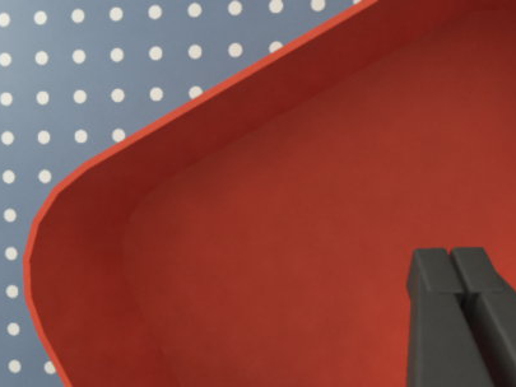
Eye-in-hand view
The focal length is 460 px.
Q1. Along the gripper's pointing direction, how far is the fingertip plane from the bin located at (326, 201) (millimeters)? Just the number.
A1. 72

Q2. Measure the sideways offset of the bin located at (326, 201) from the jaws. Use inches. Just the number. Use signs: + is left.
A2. +0.8

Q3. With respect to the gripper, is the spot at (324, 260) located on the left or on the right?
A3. left

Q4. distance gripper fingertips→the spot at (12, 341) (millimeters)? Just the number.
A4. 193

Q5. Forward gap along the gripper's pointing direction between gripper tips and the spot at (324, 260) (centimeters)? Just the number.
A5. 5.8

